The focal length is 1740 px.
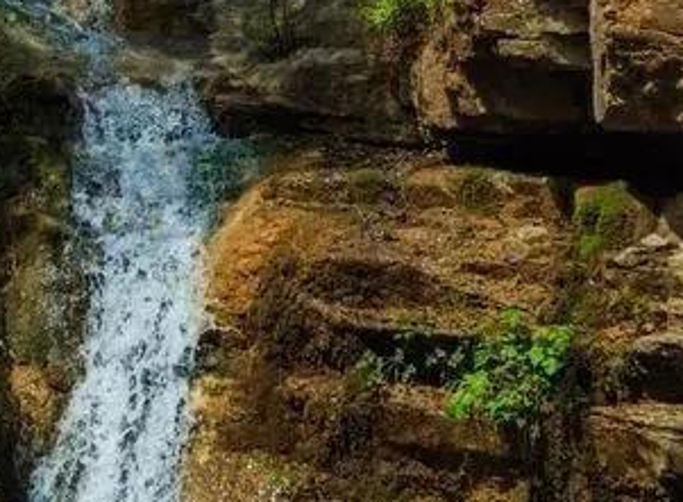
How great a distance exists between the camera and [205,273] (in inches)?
581

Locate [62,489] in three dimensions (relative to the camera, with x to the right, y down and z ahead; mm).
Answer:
(-2221, 1900, 13787)

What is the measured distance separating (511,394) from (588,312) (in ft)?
2.92

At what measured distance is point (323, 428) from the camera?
13651 mm

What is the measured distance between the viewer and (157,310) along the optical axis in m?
14.7

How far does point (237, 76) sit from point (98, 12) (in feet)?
7.35

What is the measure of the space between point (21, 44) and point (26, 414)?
4290 millimetres

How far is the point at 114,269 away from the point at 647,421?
505 cm

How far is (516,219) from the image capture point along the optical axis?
45.8ft

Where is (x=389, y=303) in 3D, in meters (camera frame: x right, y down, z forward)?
(0.37, 0.41, 13.80)

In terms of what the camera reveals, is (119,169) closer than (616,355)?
No

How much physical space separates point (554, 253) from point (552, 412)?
1369mm

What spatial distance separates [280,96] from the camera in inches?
649

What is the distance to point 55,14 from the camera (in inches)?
705

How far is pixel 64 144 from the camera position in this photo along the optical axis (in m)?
15.9

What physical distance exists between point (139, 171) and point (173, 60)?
1.74 m

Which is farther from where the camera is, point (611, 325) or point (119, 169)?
point (119, 169)

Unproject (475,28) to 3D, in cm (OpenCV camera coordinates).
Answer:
(106, -177, 1396)

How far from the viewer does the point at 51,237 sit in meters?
15.1

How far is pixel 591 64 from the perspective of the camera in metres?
13.4
